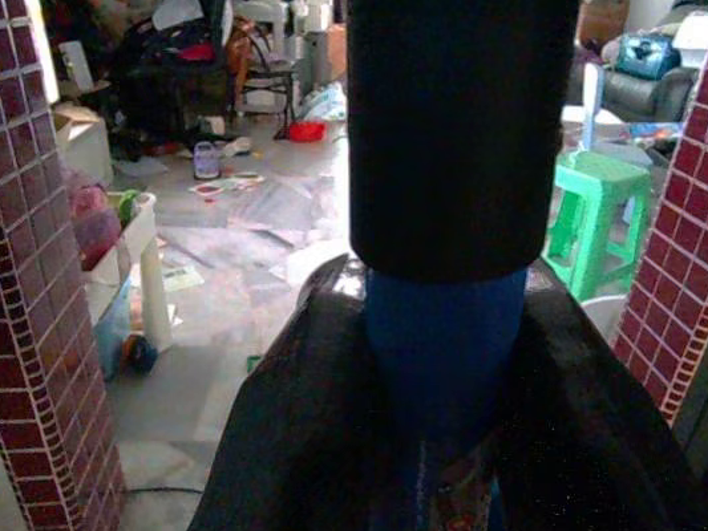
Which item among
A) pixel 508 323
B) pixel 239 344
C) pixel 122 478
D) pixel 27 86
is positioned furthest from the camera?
pixel 239 344

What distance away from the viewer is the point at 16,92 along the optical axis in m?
0.578

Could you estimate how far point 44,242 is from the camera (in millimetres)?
647

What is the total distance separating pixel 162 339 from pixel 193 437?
0.302 metres

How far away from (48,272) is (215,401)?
0.616 m

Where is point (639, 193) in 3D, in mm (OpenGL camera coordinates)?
(801, 203, -1479)

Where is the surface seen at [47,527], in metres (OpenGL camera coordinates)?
(-0.411, -0.351, -0.760)

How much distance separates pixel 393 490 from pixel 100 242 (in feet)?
3.216

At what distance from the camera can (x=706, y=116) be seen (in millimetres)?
708

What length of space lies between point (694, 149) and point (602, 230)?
2.409ft

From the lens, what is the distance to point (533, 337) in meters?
0.069

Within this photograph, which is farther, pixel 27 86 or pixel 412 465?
pixel 27 86

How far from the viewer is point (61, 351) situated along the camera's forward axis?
2.293 feet

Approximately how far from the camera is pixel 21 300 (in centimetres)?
59.6

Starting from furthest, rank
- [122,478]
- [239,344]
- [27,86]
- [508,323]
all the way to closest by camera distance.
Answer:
[239,344], [122,478], [27,86], [508,323]

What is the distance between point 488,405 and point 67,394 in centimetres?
76.7

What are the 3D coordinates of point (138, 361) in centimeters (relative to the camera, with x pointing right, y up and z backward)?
(-48.5, -21.7, -125.3)

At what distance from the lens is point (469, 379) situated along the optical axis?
0.070 m

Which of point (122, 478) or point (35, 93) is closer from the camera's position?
point (35, 93)

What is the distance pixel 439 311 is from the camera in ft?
0.215

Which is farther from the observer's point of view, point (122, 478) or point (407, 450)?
point (122, 478)

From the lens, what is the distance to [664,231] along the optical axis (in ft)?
2.594

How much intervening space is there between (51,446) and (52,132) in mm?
385
